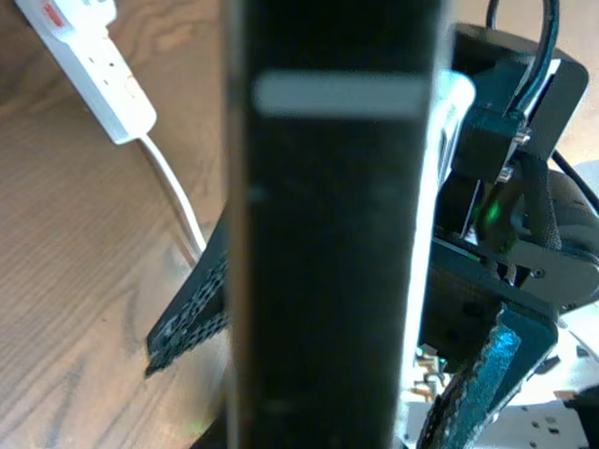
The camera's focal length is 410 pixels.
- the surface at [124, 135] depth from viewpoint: 411 millimetres
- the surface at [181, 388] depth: 428 millimetres
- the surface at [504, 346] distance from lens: 128 millimetres
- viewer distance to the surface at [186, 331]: 155 millimetres
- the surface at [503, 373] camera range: 124 millimetres
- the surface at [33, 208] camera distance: 325 millimetres
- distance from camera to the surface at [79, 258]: 353 millimetres
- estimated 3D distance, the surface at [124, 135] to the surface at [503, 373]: 399 millimetres
